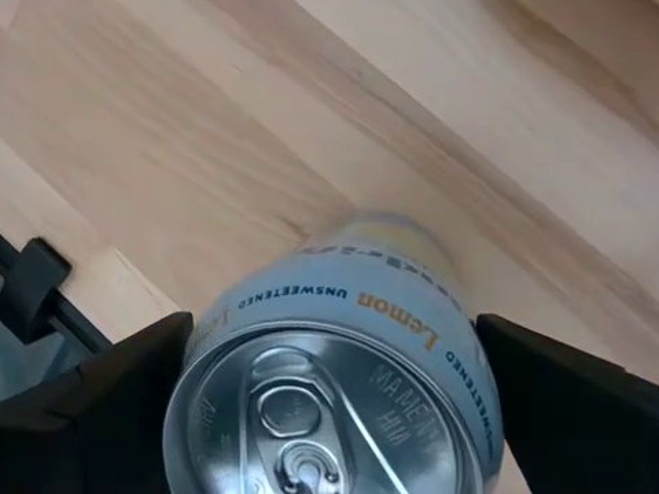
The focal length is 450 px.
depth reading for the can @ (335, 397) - 2.9 in
